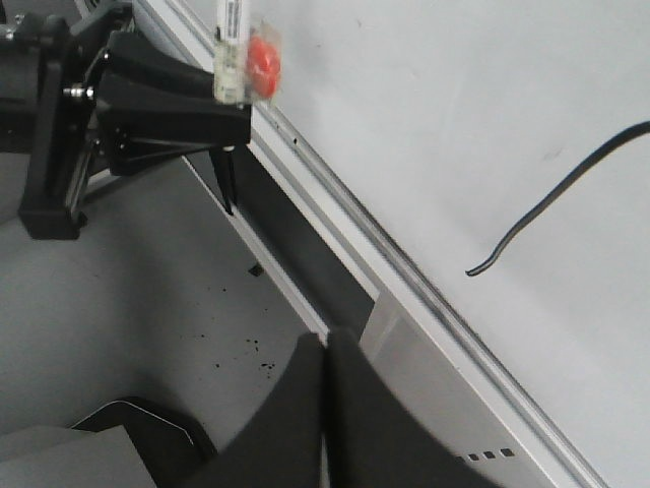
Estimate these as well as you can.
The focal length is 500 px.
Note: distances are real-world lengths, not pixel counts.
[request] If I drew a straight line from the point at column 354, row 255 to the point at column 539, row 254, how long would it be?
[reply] approx. 19.2 centimetres
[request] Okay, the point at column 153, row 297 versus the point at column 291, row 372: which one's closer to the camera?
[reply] the point at column 291, row 372
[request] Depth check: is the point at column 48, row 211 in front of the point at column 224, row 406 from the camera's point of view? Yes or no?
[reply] yes
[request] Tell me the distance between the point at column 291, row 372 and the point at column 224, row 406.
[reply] approx. 107.9 centimetres
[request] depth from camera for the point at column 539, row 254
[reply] approx. 20.9 centimetres
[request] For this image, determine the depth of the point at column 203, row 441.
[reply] approx. 101.6 centimetres
